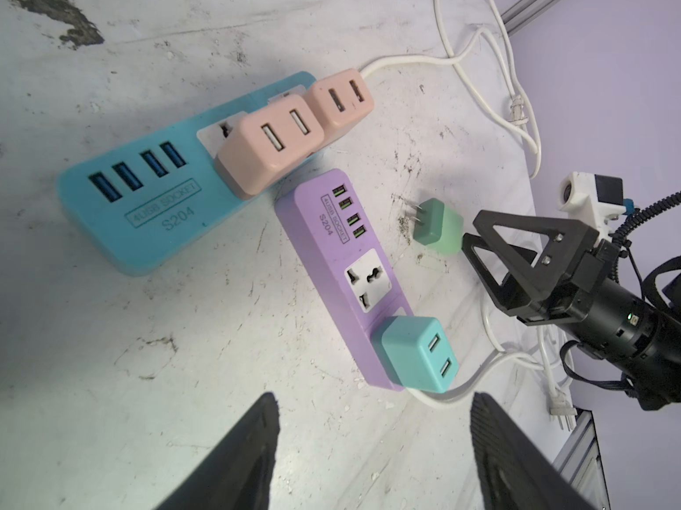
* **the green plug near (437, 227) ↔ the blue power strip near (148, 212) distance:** 22.5cm
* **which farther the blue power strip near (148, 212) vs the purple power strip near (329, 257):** the purple power strip
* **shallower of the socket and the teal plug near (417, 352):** the teal plug
